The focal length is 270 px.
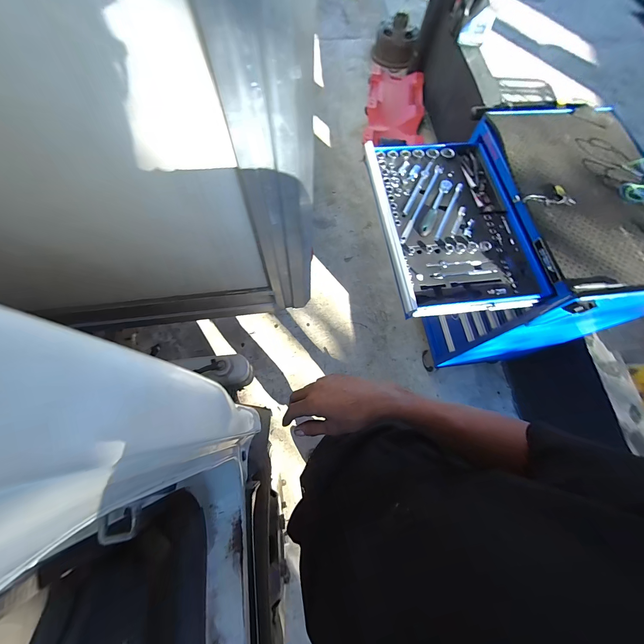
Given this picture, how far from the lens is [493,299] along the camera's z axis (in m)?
0.743

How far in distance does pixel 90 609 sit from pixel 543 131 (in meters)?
1.400

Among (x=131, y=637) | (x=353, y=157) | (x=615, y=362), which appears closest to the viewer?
(x=131, y=637)

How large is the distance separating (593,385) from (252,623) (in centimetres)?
141.9

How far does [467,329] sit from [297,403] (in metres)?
0.759

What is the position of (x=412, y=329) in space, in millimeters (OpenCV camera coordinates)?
(535, 43, 1627)

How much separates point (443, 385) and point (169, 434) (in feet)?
5.194

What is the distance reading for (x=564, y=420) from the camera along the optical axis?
4.232ft

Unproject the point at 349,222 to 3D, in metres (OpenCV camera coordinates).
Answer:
(0.199, -0.714, 1.971)

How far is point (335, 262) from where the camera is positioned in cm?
191.6

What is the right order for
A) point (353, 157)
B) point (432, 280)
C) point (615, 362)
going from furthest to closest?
point (353, 157) > point (615, 362) > point (432, 280)

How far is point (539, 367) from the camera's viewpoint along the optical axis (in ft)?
4.424

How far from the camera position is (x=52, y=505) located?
14.2 cm

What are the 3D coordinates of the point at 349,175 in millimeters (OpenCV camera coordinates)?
(224, -1201, 2248)

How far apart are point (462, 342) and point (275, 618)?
1.197 meters

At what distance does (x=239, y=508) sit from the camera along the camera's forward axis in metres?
0.534

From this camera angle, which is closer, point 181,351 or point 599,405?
point 599,405

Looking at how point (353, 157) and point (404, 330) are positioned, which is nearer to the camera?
point (404, 330)

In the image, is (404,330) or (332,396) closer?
(332,396)

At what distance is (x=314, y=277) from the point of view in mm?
1819

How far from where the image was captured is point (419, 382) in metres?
1.596

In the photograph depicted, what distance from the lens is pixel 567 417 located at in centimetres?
127.3

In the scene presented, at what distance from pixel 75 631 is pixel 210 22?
0.625m
